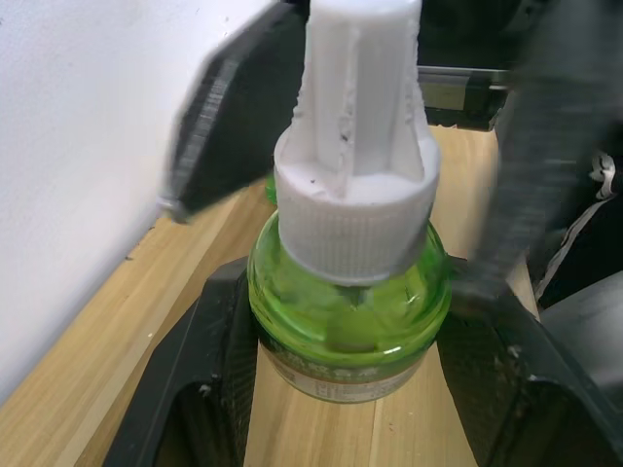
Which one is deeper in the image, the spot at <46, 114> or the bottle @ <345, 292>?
The spot at <46, 114>.
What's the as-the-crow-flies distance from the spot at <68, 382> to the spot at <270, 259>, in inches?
8.1 inches.
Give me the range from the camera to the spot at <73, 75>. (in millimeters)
221 millimeters.
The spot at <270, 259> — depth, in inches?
2.8 inches.
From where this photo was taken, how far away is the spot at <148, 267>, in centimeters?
27.2 centimeters.
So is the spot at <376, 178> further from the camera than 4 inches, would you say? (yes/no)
No.
